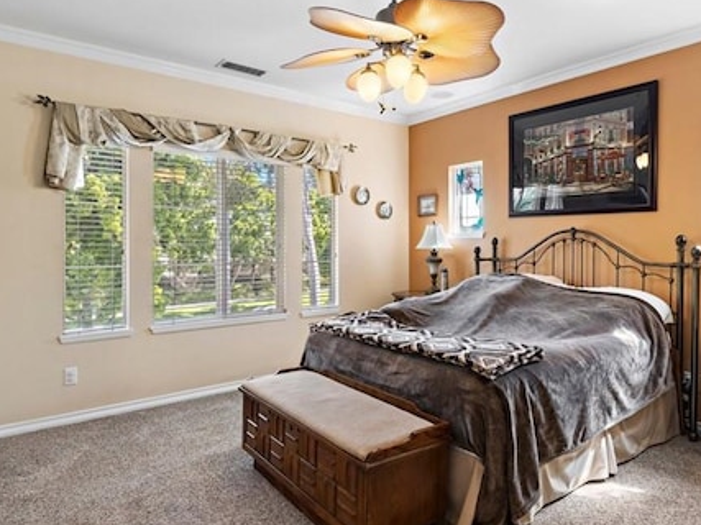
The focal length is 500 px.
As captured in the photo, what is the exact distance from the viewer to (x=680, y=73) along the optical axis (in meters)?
3.39

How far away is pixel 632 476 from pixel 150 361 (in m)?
3.41

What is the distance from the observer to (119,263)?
12.9ft

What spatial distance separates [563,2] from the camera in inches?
115

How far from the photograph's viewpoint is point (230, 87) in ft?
14.3

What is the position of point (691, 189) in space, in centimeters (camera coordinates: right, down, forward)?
(233, -50, 337)

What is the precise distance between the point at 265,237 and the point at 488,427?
299 centimetres

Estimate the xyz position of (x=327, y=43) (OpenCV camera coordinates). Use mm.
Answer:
(-160, -1566, 3562)

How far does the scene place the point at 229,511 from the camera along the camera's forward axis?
249cm

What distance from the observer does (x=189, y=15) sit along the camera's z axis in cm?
317

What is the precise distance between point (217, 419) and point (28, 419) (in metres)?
1.25

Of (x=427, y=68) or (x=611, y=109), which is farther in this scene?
(x=611, y=109)

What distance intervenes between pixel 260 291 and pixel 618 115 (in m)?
3.30

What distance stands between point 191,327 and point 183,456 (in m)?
1.34

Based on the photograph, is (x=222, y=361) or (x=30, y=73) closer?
(x=30, y=73)

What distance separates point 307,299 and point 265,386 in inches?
83.7

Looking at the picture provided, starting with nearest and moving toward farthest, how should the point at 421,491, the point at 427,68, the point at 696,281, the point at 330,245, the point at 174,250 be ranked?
the point at 421,491, the point at 427,68, the point at 696,281, the point at 174,250, the point at 330,245

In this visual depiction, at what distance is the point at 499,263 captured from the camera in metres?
4.65

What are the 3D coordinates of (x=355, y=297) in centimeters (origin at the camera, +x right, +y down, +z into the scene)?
(6, 36, 527)

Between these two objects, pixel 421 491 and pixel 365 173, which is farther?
pixel 365 173

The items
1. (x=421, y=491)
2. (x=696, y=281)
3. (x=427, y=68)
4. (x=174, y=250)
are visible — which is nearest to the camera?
(x=421, y=491)

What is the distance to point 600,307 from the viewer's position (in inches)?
129

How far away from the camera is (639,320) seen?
10.3 ft
